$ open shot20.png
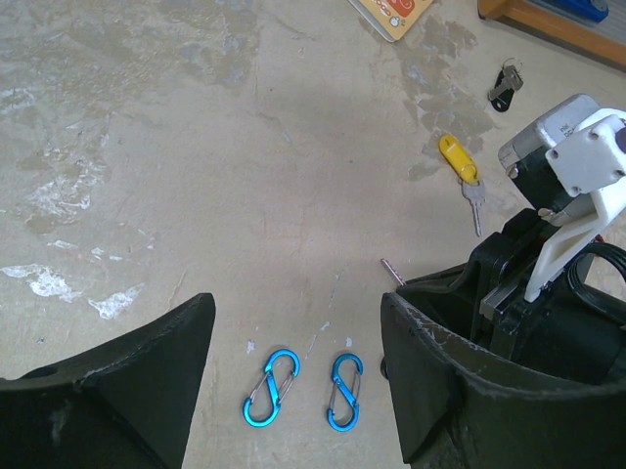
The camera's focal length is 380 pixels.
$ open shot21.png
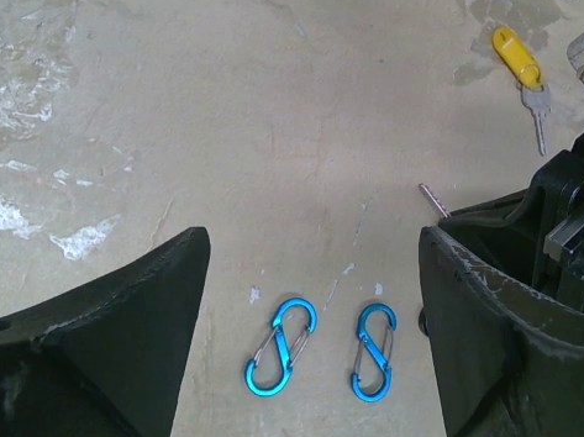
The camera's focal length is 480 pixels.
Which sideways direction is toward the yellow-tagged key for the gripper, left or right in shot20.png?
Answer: right
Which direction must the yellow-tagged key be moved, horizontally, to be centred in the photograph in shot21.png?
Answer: left
